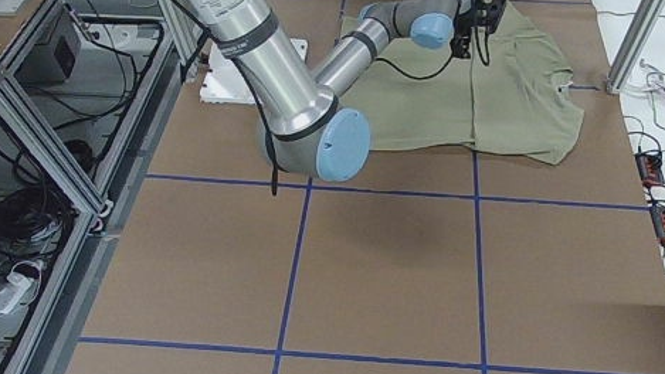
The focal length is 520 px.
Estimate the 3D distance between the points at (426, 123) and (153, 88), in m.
1.724
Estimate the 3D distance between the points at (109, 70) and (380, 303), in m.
2.142
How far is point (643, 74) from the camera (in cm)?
164.2
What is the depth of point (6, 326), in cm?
180.5
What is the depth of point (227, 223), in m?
1.194
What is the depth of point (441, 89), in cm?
144.9
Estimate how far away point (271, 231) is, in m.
1.184
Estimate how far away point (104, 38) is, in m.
2.683
